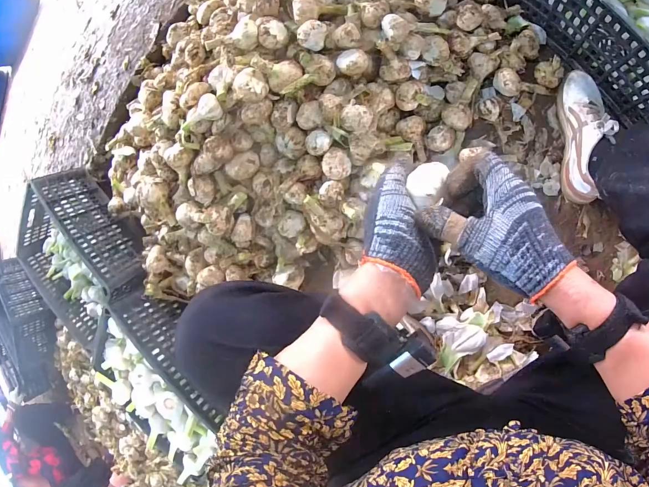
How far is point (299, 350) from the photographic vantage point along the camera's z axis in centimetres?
26.8

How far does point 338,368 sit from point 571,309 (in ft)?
0.610

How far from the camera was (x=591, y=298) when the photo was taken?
0.621 ft

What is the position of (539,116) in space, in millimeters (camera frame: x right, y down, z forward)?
(382, -243, 503)

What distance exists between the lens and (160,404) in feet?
2.037

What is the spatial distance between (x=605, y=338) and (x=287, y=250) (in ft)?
1.830

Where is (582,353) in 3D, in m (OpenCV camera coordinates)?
(0.199, 0.085, 0.200)

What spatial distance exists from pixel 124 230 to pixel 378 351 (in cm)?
85.3

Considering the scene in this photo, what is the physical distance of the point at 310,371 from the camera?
25.5cm

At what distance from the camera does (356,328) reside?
0.840ft

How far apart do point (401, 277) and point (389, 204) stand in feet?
0.192

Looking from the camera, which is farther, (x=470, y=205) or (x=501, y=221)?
(x=470, y=205)

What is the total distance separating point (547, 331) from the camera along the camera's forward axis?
10.01 inches

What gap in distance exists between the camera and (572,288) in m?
0.195

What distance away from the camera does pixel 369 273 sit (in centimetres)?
26.2

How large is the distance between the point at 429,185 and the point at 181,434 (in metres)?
0.759

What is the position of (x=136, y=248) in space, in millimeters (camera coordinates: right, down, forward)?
(-522, 5, 838)

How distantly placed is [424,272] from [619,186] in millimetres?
318

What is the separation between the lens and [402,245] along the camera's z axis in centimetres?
25.6
